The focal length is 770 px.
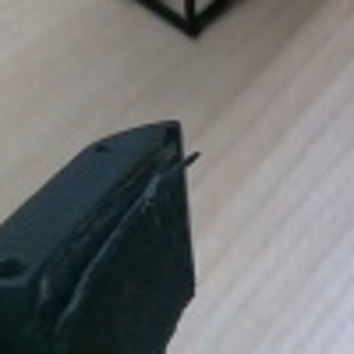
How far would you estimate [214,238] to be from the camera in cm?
22.3

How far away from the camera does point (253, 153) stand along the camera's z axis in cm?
23.1

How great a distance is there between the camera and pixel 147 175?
0.292ft

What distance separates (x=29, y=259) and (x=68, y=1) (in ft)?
0.709

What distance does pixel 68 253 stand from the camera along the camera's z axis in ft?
0.248

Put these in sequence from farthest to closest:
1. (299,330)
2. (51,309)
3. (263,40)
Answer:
(263,40)
(299,330)
(51,309)

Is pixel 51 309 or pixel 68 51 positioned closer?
pixel 51 309

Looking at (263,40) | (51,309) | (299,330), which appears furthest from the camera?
(263,40)

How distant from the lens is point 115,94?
0.835ft

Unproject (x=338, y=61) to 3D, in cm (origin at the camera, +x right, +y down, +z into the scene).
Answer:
(5.0, -3.6, 23.7)

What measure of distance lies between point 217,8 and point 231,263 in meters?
0.089

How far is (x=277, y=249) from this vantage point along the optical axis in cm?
21.5

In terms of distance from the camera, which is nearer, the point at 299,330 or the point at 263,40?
the point at 299,330

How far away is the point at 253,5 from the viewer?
0.256m

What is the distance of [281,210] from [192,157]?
32mm

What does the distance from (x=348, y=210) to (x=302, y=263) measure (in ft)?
0.065

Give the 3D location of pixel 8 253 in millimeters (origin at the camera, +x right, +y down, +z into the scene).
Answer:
(-14, 7, 75)

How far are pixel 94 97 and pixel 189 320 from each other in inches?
3.19

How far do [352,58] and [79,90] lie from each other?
8.7 centimetres

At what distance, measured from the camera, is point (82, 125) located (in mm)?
252

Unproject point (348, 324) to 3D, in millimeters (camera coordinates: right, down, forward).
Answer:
(45, 39, 200)

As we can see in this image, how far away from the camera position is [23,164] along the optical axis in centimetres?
25.1
